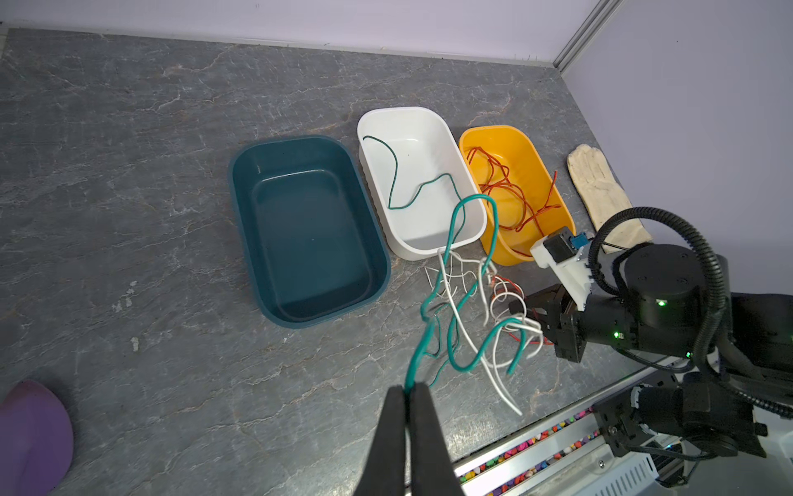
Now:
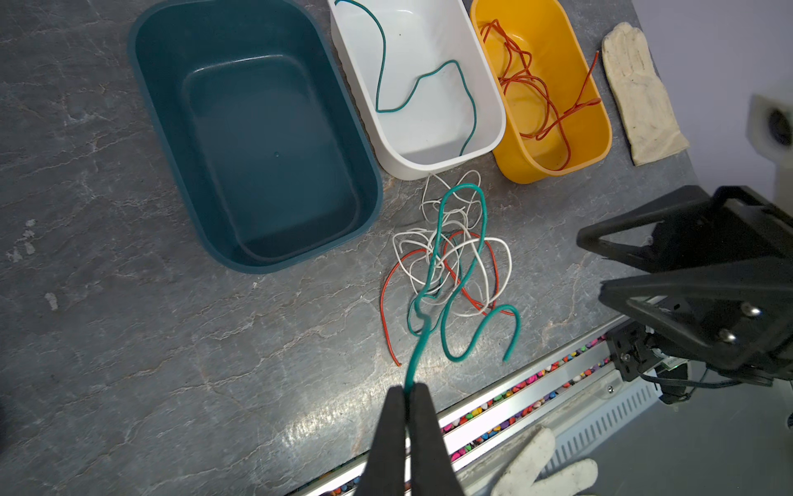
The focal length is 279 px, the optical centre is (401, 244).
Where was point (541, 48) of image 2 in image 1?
[516, 163]
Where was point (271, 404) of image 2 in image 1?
[286, 448]
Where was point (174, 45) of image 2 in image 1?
[253, 166]
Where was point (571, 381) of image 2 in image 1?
[562, 452]
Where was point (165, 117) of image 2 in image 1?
[242, 213]
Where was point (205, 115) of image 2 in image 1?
[264, 210]
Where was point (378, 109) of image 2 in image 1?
[390, 207]
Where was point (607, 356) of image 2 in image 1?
[596, 429]
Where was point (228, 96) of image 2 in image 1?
[282, 197]
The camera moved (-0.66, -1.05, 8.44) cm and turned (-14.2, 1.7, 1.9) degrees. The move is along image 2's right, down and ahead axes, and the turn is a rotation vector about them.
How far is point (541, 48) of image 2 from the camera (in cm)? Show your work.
Match in image 1: (516, 163)
Lens distortion: small, but non-square pixels can throw off triangulation
Depth by eye ≈ 42.9 cm
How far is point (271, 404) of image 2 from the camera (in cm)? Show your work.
Match in image 1: (286, 448)
Lens distortion: small, but non-square pixels can throw off triangulation
Depth by eye ≈ 28.0 cm
